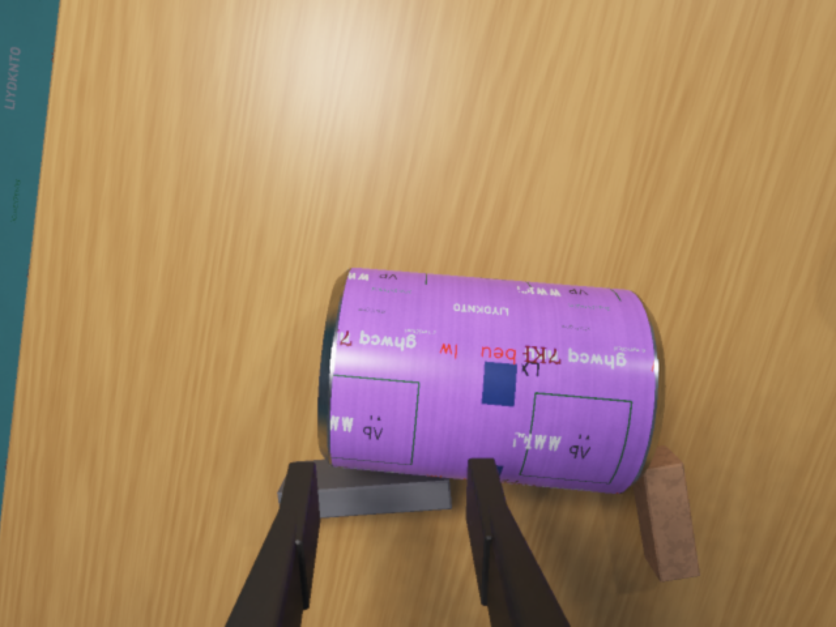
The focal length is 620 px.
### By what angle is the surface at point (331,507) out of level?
0 degrees

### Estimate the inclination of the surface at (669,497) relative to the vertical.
90 degrees

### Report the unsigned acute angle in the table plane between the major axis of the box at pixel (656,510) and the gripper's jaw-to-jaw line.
79 degrees

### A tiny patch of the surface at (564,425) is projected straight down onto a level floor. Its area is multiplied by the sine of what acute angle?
84 degrees

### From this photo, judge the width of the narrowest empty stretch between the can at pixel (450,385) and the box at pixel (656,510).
0.02 m

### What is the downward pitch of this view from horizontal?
80 degrees

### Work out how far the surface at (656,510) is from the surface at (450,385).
0.12 m

